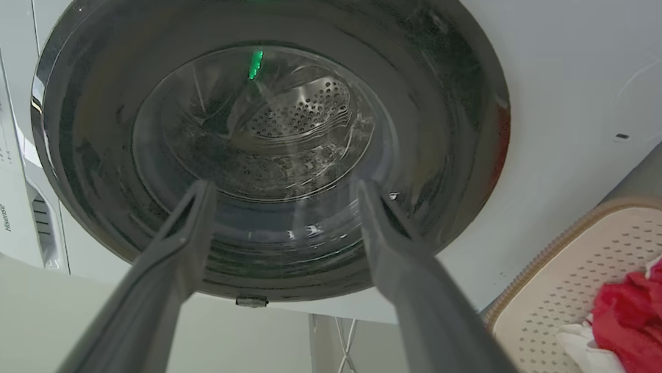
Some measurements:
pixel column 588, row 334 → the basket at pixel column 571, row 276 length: 0.09 m
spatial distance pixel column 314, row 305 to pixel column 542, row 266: 0.33 m
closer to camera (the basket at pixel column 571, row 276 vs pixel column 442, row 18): Pixel column 442, row 18
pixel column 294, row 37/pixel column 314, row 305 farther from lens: Pixel column 314, row 305
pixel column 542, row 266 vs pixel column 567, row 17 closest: Pixel column 567, row 17
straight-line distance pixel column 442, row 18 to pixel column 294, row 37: 0.12 m
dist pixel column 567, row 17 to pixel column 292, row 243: 0.42 m
